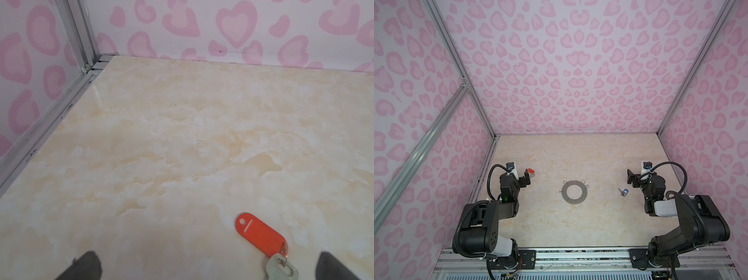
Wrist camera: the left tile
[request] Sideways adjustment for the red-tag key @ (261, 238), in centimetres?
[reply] Right by 5.1 centimetres.
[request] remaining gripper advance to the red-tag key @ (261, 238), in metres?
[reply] Roughly 0.076 metres.
